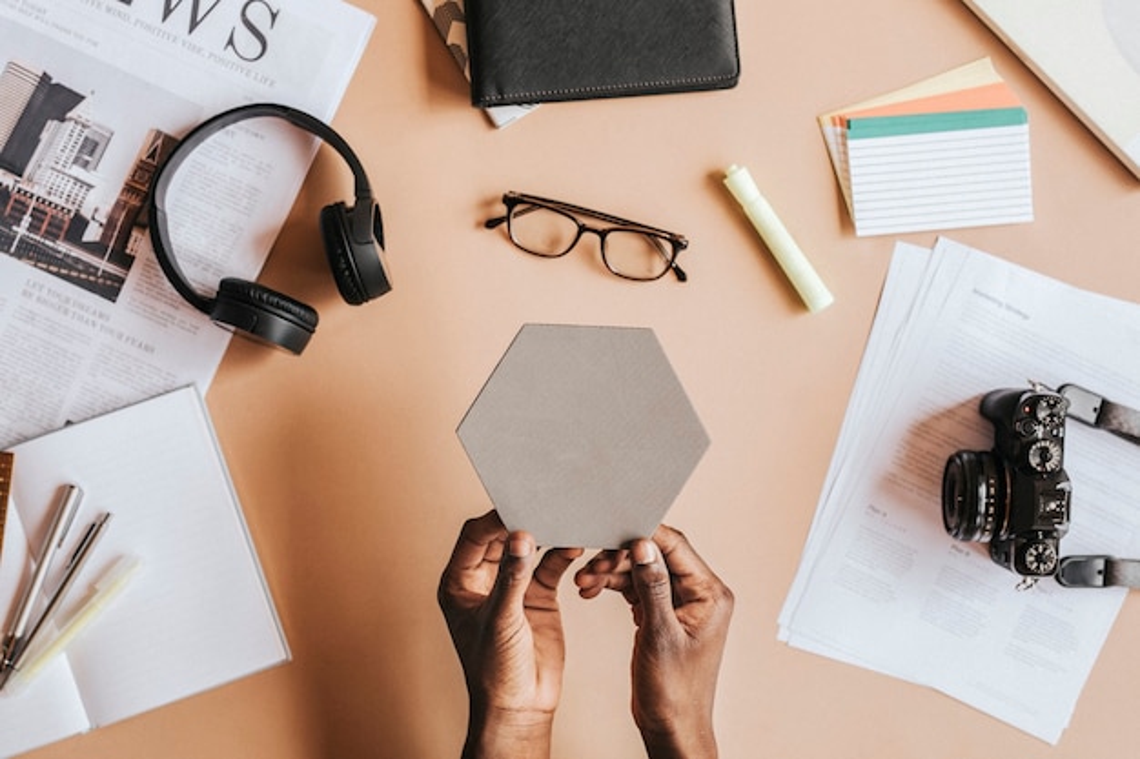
How broad is the black headphone? Roughly is fine.
Answer:
about 167 mm
How much does the eyeglasses measure along its longest side? Roughly is fine.
Answer:
about 146 mm
I need the width of the yellow highlighter marker located at (778, 239). Roughly is fine.
Answer:
about 17 mm
